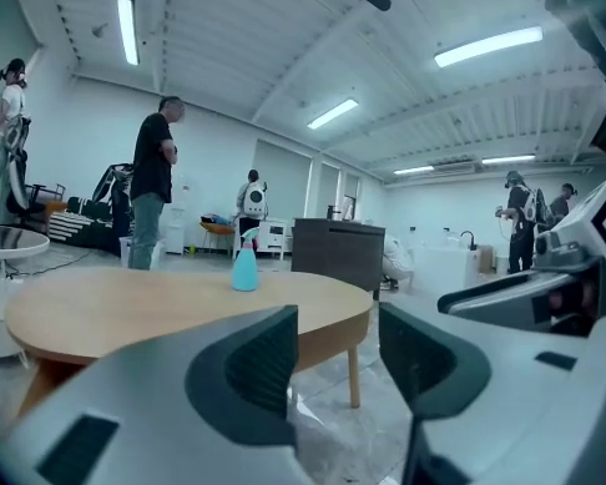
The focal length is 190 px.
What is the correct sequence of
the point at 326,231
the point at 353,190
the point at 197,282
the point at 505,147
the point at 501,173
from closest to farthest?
the point at 197,282, the point at 326,231, the point at 505,147, the point at 501,173, the point at 353,190

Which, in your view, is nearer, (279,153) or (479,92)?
(479,92)

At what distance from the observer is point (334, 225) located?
4.466 ft

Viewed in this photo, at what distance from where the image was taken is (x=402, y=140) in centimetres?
338.2

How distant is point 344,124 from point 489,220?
164.78 inches

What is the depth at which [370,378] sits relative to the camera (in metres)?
0.81

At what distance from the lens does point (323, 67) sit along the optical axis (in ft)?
6.25

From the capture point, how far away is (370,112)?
2.72 m

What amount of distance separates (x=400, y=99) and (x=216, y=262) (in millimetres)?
3844

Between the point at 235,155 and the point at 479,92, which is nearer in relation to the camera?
the point at 479,92

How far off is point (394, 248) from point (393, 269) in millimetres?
244

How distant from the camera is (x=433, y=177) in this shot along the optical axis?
161.08 inches

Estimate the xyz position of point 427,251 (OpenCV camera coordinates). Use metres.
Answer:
(1.556, 0.150, 2.080)

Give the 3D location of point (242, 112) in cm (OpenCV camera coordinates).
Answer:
(-129.3, -249.7, 320.7)

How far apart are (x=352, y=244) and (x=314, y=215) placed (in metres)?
3.23

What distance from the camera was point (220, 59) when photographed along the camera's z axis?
189.2 centimetres

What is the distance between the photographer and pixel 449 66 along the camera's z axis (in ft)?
4.15

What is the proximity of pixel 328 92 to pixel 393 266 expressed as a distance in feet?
9.13

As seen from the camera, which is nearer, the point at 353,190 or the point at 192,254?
the point at 192,254

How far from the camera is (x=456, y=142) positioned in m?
2.85

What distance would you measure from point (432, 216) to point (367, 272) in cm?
416.4

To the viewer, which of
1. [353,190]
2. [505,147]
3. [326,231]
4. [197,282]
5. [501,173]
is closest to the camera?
[197,282]

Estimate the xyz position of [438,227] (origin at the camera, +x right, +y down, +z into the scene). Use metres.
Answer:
(3.649, -0.323, 4.303)
